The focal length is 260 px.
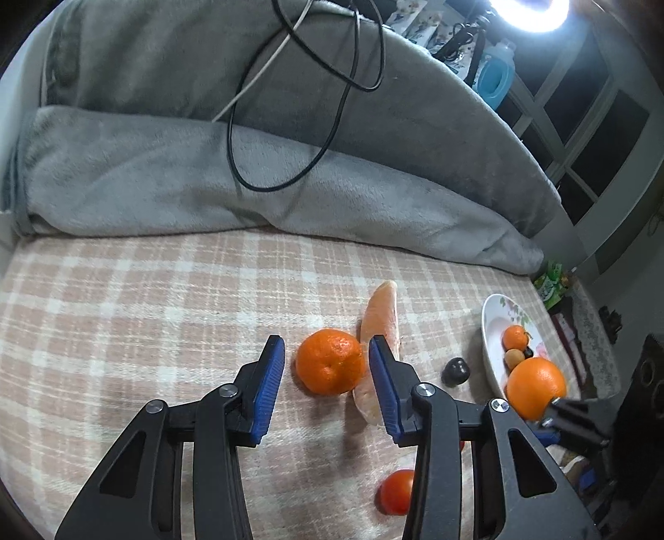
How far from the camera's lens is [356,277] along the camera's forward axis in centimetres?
22.6

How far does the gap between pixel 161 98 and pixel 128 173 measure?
0.224ft

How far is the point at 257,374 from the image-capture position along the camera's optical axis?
0.088 meters

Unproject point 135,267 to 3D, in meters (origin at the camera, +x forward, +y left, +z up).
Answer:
(0.141, 0.133, 0.006)

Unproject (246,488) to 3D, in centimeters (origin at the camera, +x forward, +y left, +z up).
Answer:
(9.4, 4.2, -11.1)

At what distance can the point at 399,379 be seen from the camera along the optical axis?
85 millimetres

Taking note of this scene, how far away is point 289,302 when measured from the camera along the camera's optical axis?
0.181 metres

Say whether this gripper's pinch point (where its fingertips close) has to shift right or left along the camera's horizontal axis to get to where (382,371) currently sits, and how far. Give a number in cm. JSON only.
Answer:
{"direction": "right", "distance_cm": 2.1}

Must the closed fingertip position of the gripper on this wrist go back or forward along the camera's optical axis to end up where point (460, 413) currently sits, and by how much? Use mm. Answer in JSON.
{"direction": "back", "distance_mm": 63}

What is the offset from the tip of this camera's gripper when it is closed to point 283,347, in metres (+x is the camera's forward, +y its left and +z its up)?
(-0.014, 0.021, 0.001)

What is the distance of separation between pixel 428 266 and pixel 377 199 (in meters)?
0.116

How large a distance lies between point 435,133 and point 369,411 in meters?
0.263

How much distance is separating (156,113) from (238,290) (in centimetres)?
16.6

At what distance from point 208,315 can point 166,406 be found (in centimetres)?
8.8

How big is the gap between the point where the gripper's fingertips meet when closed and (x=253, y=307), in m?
0.062

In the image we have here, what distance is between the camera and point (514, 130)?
99.9 cm

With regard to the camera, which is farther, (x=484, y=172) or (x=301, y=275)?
(x=484, y=172)

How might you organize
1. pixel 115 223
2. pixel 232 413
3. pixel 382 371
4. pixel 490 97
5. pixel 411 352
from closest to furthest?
1. pixel 232 413
2. pixel 382 371
3. pixel 115 223
4. pixel 411 352
5. pixel 490 97

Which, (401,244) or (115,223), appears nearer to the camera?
(115,223)

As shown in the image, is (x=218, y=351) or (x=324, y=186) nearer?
(x=218, y=351)

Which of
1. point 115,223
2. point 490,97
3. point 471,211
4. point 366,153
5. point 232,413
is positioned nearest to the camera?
point 232,413

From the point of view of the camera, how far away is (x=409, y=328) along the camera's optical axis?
0.707ft

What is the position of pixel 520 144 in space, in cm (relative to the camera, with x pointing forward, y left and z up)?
(24.7, -27.2, 18.5)

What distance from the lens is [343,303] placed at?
202 millimetres

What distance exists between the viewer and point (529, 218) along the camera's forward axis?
0.384 meters

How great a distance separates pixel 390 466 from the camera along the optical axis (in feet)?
0.431

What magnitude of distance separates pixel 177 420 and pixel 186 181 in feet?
0.523
